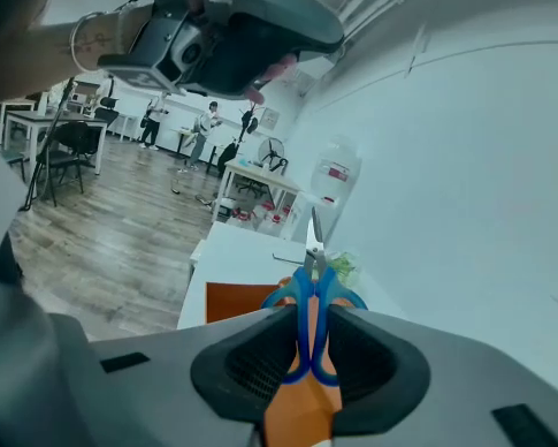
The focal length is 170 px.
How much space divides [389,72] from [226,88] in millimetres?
1933

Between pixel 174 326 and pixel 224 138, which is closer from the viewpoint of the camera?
pixel 174 326

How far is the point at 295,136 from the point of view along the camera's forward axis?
152.09 inches

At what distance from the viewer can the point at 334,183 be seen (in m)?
1.272

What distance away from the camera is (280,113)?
4495mm

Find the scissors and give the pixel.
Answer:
(311, 303)

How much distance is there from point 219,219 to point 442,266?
2.306 meters

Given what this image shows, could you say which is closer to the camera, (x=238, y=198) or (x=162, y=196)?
(x=162, y=196)

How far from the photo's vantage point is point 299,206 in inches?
54.85

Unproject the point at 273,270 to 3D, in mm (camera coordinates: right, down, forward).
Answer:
(-18, 129, 477)

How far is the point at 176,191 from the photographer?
2.467 m

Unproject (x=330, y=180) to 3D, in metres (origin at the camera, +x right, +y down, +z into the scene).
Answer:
(0.392, -0.335, 1.268)

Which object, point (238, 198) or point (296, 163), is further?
point (238, 198)

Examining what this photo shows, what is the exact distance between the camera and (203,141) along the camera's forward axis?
3599 millimetres

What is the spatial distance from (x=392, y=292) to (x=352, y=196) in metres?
0.761

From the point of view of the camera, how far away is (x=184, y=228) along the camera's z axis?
5.956 feet

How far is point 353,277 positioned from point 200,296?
398 millimetres

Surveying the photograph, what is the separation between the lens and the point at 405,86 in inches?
35.00

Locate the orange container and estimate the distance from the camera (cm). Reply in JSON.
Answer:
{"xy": [239, 298], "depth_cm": 30.6}
